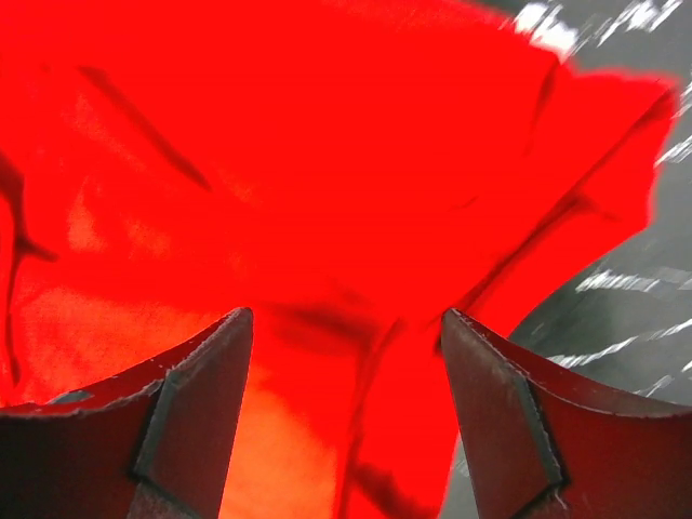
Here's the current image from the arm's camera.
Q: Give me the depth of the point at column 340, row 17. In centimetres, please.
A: 15.5
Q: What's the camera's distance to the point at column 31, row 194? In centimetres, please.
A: 17.9
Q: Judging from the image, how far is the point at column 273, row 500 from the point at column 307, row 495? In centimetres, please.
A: 1.5
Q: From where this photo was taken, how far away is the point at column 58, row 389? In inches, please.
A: 7.3
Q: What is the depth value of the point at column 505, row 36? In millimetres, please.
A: 150
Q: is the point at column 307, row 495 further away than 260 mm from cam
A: No
